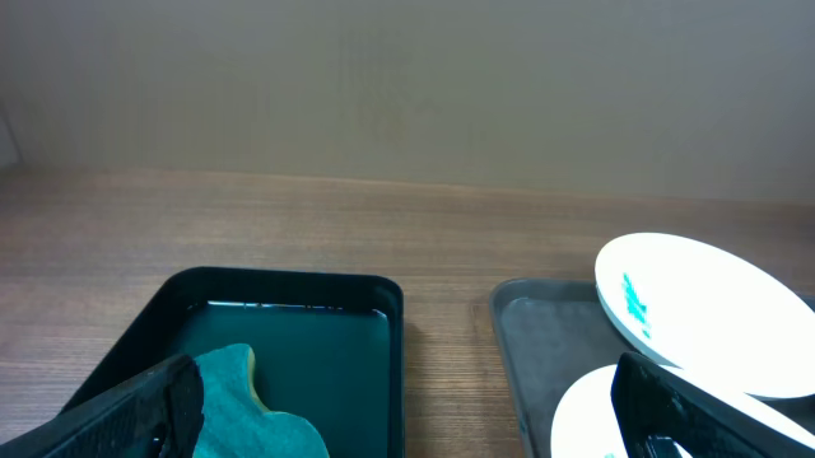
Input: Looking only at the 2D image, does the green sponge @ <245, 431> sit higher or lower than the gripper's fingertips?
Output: lower
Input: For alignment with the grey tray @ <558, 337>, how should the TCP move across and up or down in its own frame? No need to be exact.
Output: right 0.13m, down 0.17m
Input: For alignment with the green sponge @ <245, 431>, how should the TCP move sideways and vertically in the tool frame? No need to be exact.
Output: left 0.09m, down 0.13m
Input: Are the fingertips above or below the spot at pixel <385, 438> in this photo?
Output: above
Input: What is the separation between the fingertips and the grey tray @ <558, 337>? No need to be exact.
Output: 0.29m
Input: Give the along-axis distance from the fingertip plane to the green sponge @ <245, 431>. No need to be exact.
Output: 0.09m
